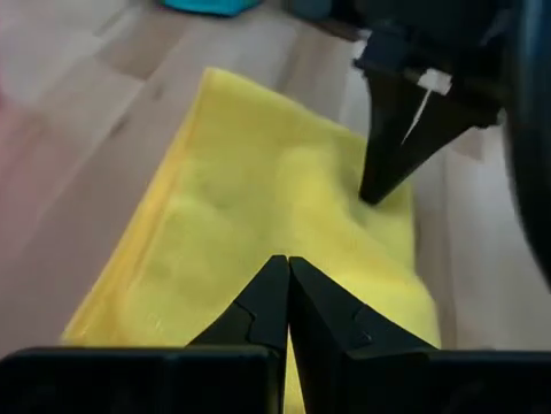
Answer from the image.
(1) In terms of depth, which comes first from the camera: the spot at pixel (394, 288) or the spot at pixel (315, 285)?
[1] the spot at pixel (394, 288)
[2] the spot at pixel (315, 285)
Solution: 2
(2) What's the depth to the spot at pixel (315, 200)?
[1] 229 mm
[2] 422 mm
Solution: 1
(3) Is the camera more than 500 mm away from the spot at pixel (397, 308)?
[1] No
[2] Yes
Solution: 1
